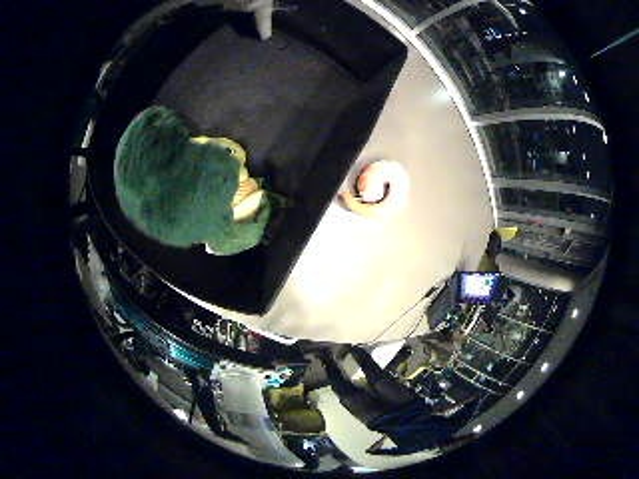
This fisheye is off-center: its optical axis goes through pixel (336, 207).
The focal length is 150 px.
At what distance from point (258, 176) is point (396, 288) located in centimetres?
45.8

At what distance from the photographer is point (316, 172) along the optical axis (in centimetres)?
20.6

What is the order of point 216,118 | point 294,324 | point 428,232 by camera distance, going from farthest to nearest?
point 428,232 → point 294,324 → point 216,118

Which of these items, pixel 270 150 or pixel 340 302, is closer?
pixel 270 150

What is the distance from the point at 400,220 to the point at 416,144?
20.9 cm

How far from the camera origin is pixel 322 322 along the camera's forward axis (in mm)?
300

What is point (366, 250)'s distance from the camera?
0.33 meters

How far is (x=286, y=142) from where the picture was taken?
0.23 meters

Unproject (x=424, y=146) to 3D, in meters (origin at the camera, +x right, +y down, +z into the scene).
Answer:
(0.243, -0.152, 0.383)

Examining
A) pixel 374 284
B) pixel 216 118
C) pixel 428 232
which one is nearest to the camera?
pixel 216 118

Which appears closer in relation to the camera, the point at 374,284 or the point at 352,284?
the point at 352,284

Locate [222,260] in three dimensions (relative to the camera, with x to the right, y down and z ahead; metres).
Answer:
(-0.150, 0.078, 0.153)

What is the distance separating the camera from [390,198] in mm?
307

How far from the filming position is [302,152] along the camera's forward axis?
24.1 cm

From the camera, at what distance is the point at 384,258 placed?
35.5 centimetres

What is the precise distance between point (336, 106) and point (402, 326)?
2.452 feet

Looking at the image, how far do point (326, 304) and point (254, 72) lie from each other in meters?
0.49

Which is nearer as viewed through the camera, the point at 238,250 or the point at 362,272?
the point at 238,250

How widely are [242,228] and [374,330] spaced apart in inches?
20.28

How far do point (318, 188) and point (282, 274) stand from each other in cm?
9.7

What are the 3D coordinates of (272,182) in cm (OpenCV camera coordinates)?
(-10.6, -2.7, 22.6)

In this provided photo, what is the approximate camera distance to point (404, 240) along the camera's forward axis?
38.0 centimetres

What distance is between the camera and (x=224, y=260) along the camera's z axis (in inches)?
6.14
